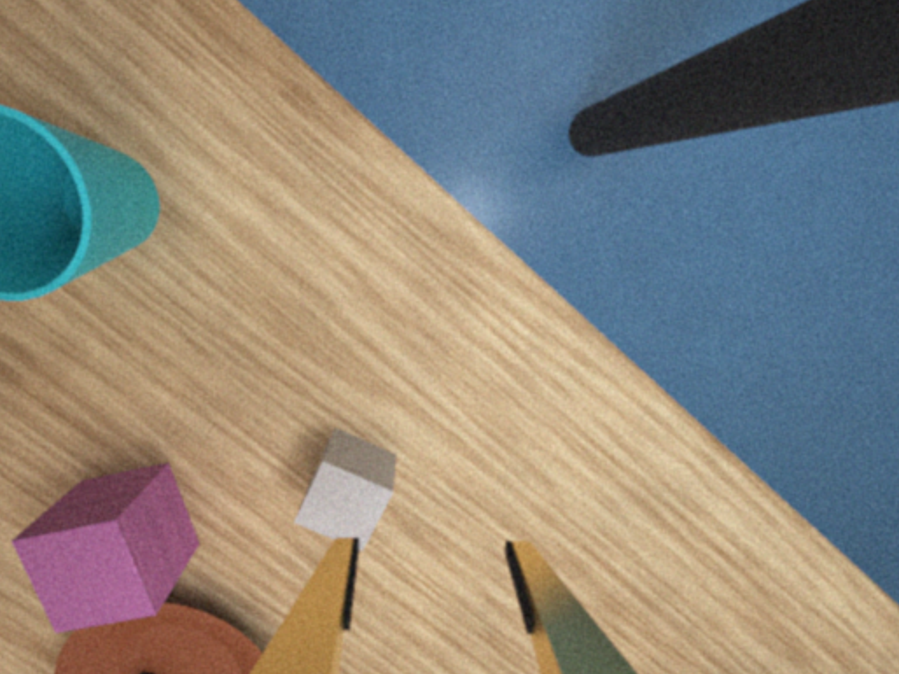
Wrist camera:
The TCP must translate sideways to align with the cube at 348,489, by 35 mm left.
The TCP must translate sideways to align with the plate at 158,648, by 163 mm left.
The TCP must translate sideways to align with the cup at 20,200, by 185 mm left.
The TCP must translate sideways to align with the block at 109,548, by 151 mm left.
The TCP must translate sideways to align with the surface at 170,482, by 142 mm left.
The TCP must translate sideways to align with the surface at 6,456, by 242 mm left.
